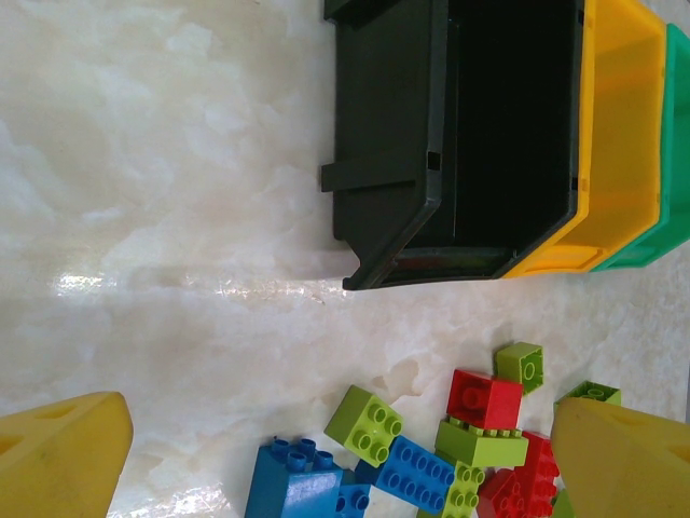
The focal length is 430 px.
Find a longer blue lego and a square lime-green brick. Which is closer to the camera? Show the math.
Longer blue lego: pixel (413, 474), depth: about 25.3 cm
Square lime-green brick: pixel (364, 425), depth: about 22.9 cm
Comparison: 22.9 < 25.3
Answer: square lime-green brick
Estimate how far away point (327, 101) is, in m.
0.228
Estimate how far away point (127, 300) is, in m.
0.176
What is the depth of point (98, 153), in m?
0.167
